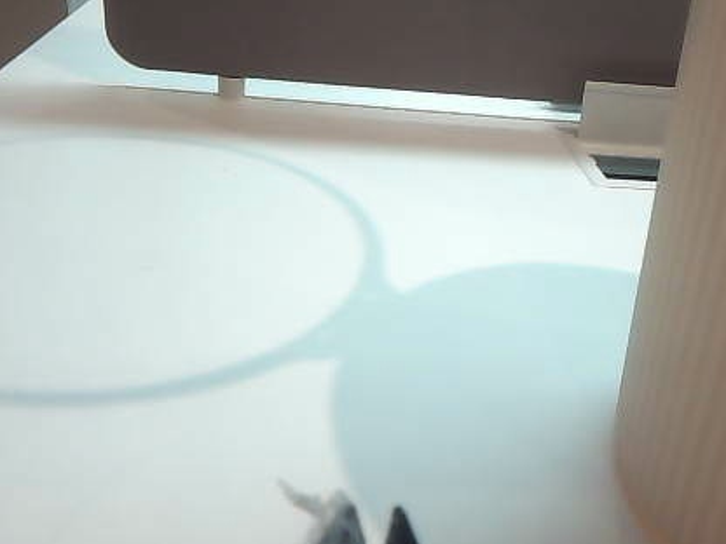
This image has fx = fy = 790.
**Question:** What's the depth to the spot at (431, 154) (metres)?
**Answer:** 0.666

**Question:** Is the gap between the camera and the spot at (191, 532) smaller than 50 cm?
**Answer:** Yes.

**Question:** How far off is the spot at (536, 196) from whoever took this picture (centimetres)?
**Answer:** 60.2

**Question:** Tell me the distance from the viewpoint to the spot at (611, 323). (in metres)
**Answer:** 0.448

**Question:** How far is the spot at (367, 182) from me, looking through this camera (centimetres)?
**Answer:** 60.5

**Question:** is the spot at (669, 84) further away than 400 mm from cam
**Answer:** Yes.

